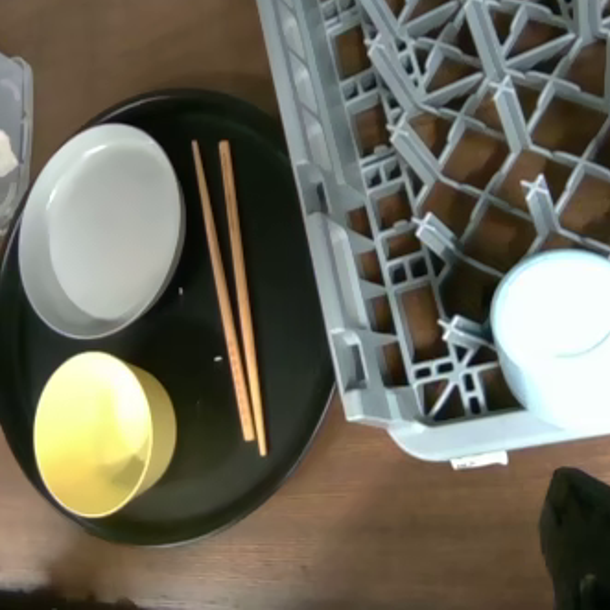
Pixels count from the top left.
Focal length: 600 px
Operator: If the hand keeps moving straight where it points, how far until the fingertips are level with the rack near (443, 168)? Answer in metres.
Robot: 0.305 m
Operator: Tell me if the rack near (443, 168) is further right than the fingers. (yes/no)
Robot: yes
